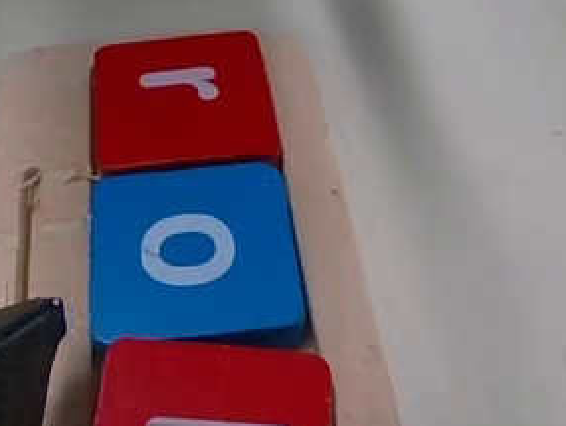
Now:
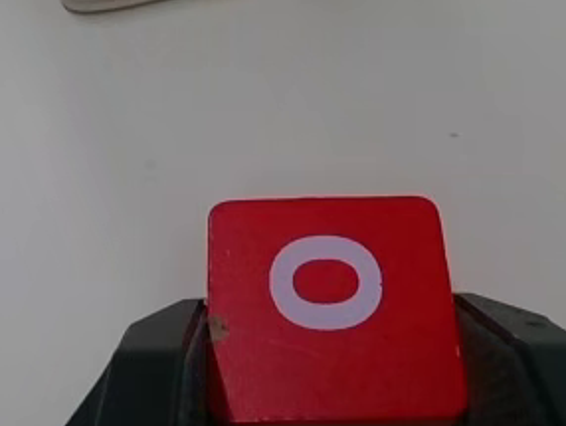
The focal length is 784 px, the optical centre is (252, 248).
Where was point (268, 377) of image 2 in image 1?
moved
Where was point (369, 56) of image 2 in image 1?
out of view
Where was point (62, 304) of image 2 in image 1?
out of view
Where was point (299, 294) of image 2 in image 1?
moved
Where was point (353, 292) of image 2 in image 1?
moved
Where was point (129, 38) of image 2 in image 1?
out of view
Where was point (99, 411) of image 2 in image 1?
on the gripper
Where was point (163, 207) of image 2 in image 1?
out of view
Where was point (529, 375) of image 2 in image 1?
on the gripper
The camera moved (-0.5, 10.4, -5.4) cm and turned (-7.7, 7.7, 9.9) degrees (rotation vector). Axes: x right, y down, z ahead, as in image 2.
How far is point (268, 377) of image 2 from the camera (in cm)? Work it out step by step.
In image 1: it moved, so can't triangulate
Estimated depth ~ 9.1 cm
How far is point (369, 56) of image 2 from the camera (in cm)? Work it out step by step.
In image 1: out of view, so can't triangulate
Estimated depth ~ 13.4 cm
